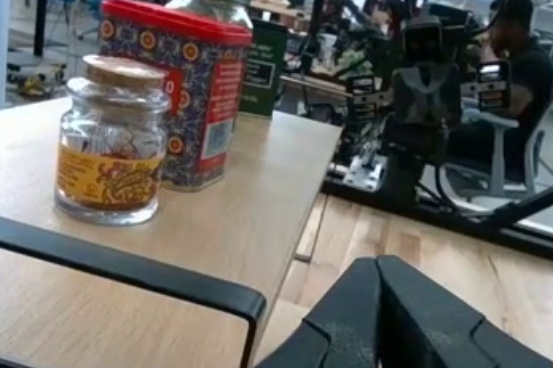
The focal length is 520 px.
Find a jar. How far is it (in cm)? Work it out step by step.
Pixel: (112, 144)
Edge pixels: (105, 224), (120, 57)
Size in pixels = √((120 - 105)² + (224 - 57)²) = 168 px
Real size ≈ 6.8 cm
Distance from the camera = focal length · real size / size in pixels = 520 · 6.8 / 168 = 21.0 cm
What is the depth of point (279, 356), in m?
0.064
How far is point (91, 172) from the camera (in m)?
0.200
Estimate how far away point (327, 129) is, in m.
0.490
